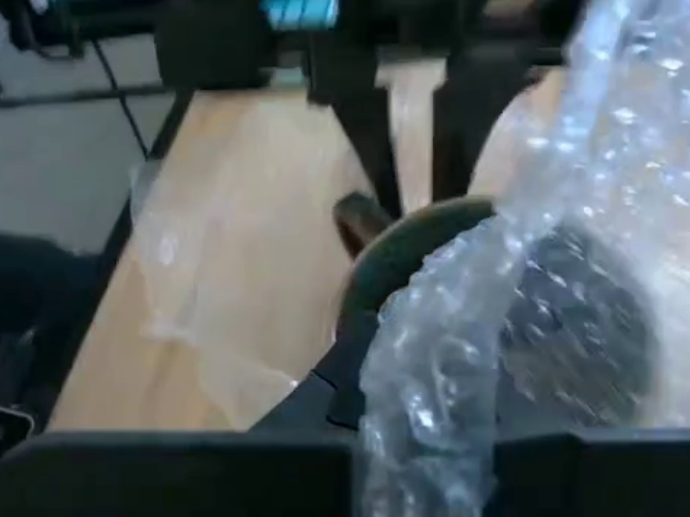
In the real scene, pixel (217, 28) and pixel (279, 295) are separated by 5.8in, point to point.
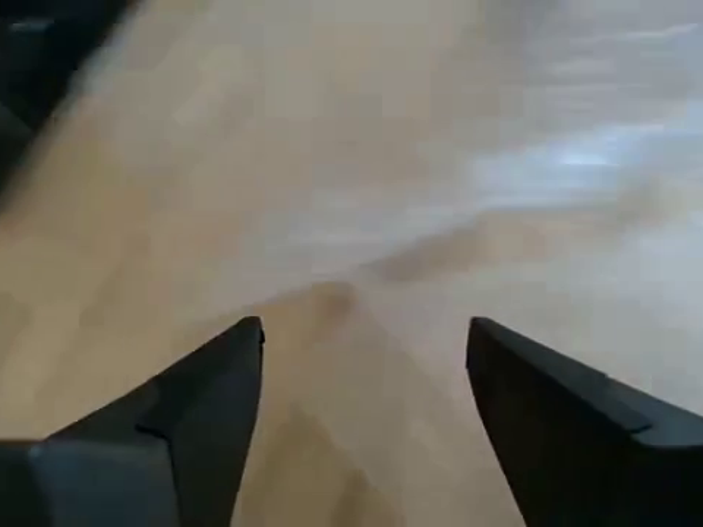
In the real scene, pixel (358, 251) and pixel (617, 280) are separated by 4.7in, point to point.
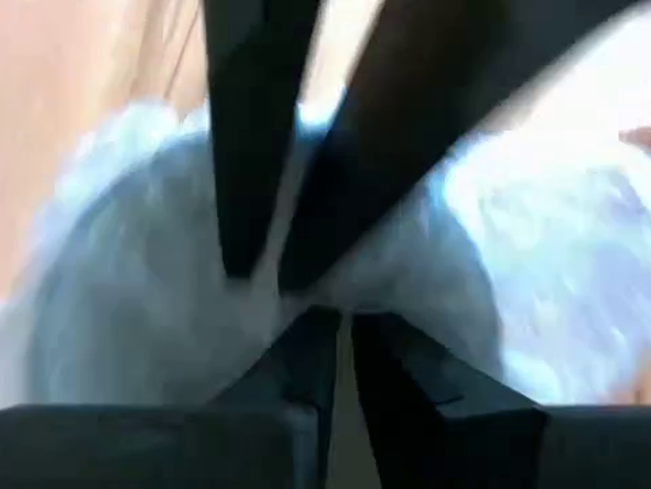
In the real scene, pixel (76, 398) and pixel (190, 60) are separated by 4.7in, point to point.
